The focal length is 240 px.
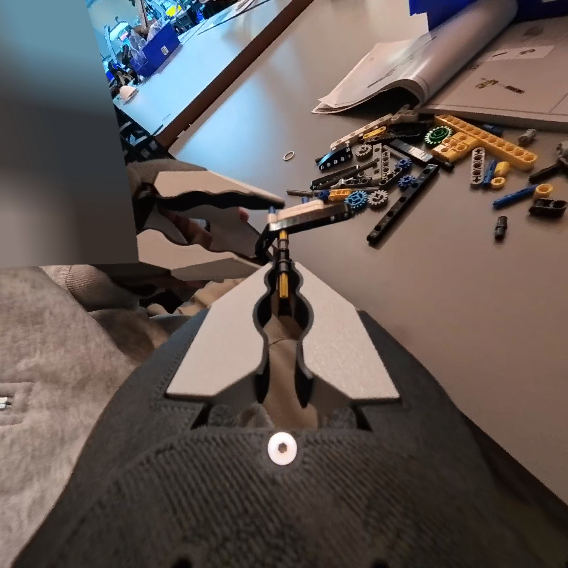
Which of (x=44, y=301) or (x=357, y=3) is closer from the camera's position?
(x=44, y=301)

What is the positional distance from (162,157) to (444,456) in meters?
0.852

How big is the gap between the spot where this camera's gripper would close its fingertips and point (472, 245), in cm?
13.1

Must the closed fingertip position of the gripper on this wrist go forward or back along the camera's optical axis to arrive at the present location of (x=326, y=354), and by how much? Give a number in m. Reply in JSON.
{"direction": "back", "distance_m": 0.077}

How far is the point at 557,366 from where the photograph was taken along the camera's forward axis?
0.389 feet

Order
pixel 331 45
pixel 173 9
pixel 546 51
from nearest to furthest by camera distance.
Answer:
pixel 546 51 < pixel 331 45 < pixel 173 9

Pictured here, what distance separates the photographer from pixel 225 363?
0.072 metres

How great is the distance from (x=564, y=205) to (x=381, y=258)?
105mm

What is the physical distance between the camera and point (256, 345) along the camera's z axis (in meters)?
0.078

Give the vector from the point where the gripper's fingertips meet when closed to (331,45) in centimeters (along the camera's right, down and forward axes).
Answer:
(8.7, -42.1, 28.2)

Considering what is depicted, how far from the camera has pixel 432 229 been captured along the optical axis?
18.3cm

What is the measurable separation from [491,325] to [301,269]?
0.118 meters

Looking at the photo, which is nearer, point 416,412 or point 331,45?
point 416,412

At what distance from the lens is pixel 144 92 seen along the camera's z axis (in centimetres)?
119.1

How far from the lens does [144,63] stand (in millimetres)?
1436

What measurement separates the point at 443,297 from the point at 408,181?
0.108 m

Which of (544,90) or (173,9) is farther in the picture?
(173,9)

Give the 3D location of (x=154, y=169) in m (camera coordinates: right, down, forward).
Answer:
(-0.101, -0.090, 0.187)

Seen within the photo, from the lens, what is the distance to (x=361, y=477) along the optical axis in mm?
46

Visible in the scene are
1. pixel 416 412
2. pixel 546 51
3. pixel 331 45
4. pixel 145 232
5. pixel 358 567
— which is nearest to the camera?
pixel 358 567

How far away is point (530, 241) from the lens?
14.8 cm

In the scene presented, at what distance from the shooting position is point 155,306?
0.300 metres

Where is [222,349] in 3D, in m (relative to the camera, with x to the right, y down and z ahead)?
(-0.020, 0.021, 0.077)

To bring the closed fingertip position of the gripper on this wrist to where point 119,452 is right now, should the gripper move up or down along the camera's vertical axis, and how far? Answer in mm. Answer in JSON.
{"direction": "down", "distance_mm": 51}

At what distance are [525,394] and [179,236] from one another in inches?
9.86

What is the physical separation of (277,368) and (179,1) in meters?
5.872

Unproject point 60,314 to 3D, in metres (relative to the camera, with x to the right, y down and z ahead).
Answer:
(-0.163, 0.022, 0.174)
